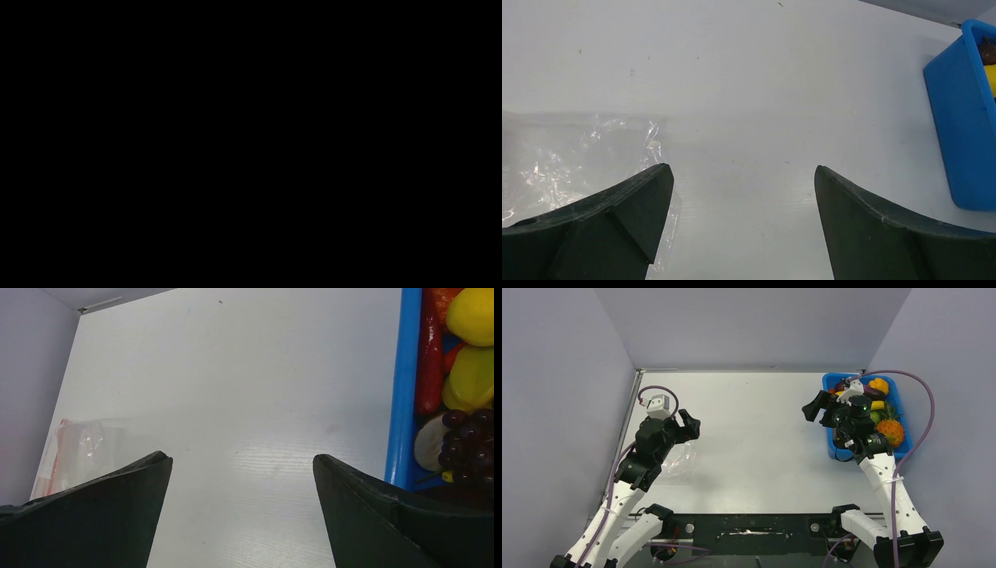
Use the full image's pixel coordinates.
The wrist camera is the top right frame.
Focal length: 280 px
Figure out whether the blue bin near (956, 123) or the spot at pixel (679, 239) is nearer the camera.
The spot at pixel (679, 239)
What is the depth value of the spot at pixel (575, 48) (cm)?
Approximately 39.4 centimetres
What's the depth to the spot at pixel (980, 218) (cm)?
Approximately 56.2 centimetres
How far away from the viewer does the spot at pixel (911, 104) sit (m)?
Approximately 0.598 metres
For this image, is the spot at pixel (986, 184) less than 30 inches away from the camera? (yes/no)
Yes
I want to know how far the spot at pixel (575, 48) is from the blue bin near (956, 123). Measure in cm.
Approximately 67.5 centimetres
